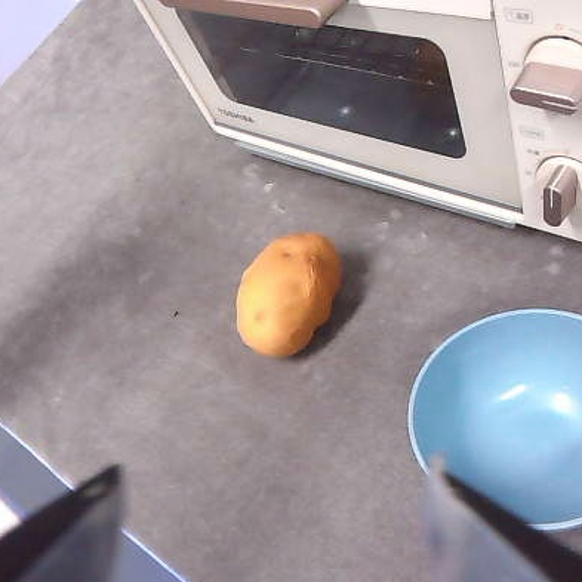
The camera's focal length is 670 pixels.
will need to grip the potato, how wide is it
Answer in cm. 6.5
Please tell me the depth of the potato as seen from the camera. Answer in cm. 44.3
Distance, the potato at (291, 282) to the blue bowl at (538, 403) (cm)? 17.0
